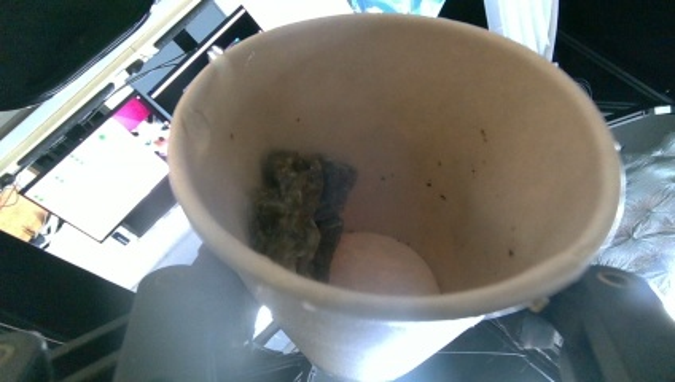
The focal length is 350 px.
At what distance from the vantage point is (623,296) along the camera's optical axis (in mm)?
62

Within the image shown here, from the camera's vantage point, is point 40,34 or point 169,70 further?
point 169,70

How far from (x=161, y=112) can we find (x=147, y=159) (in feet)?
0.733

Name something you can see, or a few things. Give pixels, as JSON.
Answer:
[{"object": "cup", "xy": [398, 159]}]

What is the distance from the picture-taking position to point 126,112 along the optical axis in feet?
4.606

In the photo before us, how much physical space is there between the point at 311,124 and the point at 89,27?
761 millimetres

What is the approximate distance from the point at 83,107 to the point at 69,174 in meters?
0.338

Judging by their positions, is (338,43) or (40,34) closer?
(338,43)

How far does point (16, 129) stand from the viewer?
1054 mm

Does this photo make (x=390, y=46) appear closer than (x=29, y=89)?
Yes

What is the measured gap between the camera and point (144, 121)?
1.454 m

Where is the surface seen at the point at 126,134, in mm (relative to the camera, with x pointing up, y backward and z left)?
(234, -1434, 876)

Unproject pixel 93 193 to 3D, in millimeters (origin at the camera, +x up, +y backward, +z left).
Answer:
(-12, -1456, 1032)

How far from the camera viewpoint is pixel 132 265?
1893 mm

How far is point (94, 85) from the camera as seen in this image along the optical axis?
1205 mm

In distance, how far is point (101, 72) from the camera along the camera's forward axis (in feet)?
3.979

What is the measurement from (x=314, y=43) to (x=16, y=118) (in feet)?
4.432

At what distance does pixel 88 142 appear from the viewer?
1.368 metres
